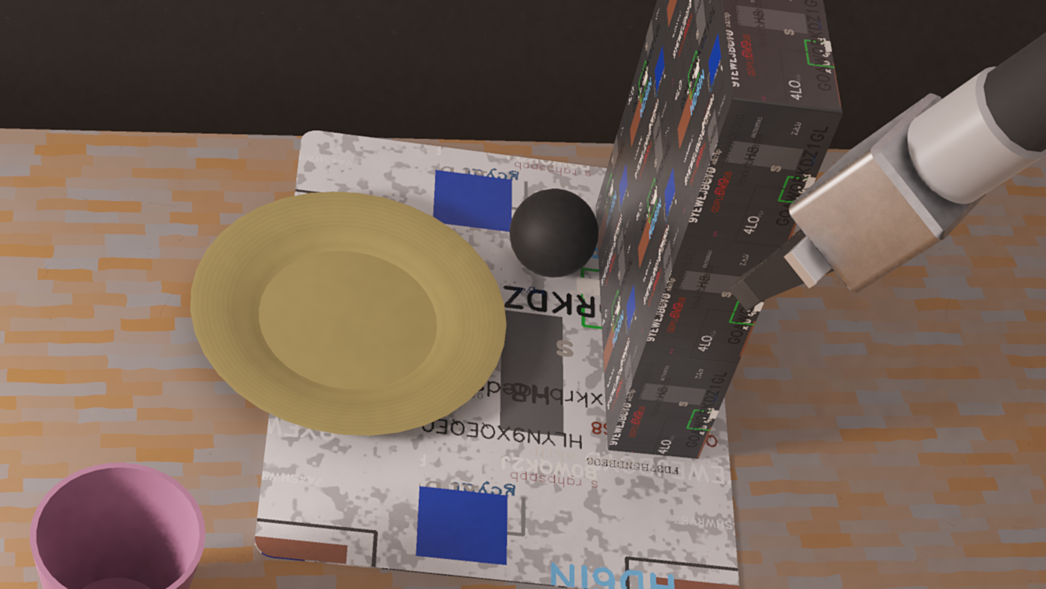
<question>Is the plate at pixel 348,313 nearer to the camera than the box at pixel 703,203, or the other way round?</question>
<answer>the box</answer>
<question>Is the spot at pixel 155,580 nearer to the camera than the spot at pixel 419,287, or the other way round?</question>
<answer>the spot at pixel 155,580</answer>
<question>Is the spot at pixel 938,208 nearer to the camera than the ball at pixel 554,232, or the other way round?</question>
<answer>the spot at pixel 938,208</answer>
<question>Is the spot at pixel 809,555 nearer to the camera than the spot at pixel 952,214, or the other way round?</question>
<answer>the spot at pixel 952,214</answer>
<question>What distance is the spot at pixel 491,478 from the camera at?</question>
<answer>44.5 inches</answer>
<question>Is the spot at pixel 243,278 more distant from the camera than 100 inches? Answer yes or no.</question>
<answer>no</answer>
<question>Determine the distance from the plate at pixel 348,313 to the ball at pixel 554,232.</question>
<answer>5.4 inches</answer>
